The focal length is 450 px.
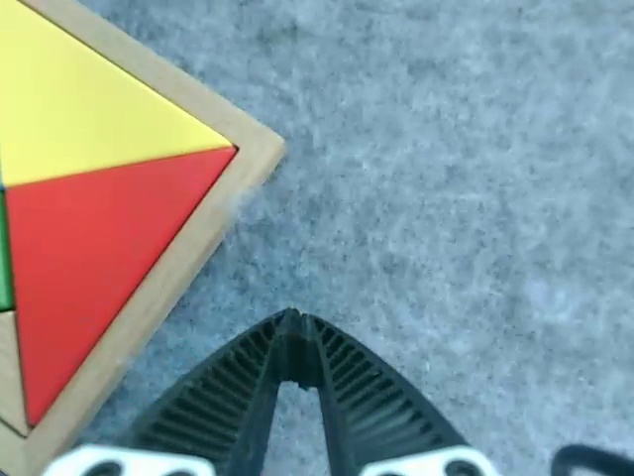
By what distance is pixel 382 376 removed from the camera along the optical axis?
9.7 centimetres

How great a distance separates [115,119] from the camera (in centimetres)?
13.2

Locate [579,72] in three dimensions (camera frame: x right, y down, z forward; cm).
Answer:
(8.2, -5.4, 14.6)

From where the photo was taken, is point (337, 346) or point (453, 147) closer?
point (337, 346)

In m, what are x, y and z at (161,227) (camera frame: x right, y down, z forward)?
(-0.048, -0.003, 0.128)

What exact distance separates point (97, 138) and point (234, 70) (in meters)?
0.05

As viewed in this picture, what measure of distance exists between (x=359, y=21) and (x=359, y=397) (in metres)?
0.12

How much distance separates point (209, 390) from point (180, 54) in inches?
4.28

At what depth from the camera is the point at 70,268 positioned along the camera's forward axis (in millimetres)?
126

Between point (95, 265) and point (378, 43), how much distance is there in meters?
0.11

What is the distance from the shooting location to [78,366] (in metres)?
0.12

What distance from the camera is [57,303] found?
4.92 inches

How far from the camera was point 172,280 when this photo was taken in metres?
0.13

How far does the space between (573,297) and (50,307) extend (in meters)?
0.15

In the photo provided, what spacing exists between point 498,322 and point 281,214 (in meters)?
0.07

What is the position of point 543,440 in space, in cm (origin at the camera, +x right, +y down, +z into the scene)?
(6.3, 5.9, 13.0)

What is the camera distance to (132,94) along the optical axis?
13.3cm

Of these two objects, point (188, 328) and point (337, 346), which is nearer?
point (337, 346)

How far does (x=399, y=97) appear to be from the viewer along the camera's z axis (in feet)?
0.47

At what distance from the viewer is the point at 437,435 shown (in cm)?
8.2
